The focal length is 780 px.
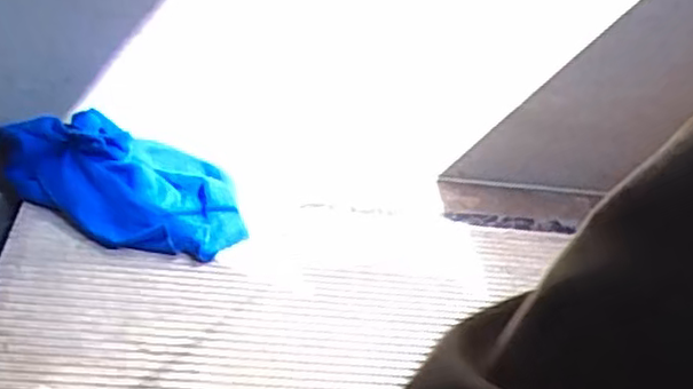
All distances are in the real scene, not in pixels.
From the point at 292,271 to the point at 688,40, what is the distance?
44.9 centimetres

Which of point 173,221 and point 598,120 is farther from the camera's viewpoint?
point 598,120

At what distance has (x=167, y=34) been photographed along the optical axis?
77.0 centimetres

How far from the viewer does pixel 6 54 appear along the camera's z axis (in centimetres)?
77.9

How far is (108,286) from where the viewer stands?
65.5 cm

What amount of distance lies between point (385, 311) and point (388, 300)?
0.041ft

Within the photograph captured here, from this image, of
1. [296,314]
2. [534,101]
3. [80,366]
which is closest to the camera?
[80,366]

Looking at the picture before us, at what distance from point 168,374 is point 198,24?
0.35 metres

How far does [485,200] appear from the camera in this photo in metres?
0.83

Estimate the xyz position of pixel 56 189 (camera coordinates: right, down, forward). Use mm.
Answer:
(-267, -5, 719)

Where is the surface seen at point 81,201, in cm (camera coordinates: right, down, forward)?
(-23.9, 0.7, 70.7)

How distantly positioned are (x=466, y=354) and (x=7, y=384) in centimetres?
39.7

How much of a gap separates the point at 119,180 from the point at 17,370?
0.676 feet

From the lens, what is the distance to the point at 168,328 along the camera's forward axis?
2.049ft

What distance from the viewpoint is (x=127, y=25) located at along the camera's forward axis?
29.87 inches

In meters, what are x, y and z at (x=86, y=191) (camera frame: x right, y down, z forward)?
(-0.237, -0.003, 0.711)

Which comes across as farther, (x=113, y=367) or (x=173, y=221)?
(x=173, y=221)

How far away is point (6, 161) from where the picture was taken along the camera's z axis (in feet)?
2.47

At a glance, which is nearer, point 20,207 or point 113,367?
point 113,367

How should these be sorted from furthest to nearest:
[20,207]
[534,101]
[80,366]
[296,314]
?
1. [534,101]
2. [20,207]
3. [296,314]
4. [80,366]

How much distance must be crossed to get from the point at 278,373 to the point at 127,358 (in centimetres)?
11.5

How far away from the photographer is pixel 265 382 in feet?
1.97

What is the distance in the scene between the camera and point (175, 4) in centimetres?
74.4
